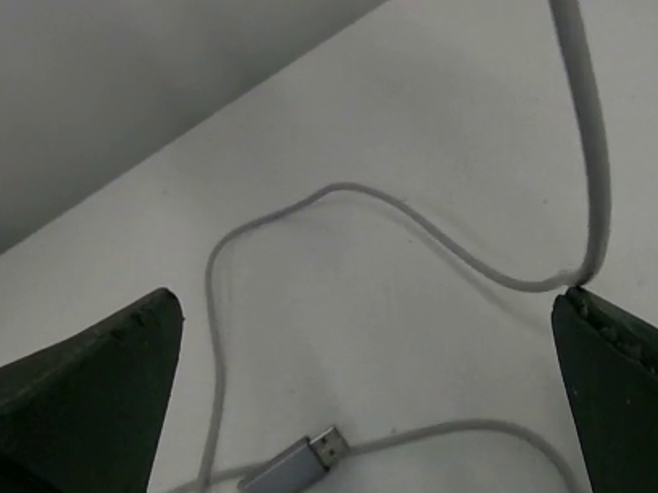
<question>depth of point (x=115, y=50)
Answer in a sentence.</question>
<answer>From where the picture was taken, point (x=115, y=50) is about 51.1cm away.</answer>
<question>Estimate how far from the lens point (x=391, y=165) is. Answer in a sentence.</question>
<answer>The estimated depth of point (x=391, y=165) from the camera is 35.2cm.</answer>
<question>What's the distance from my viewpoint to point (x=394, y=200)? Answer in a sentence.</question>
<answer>Measured from the camera, point (x=394, y=200) is 33.2cm away.</answer>
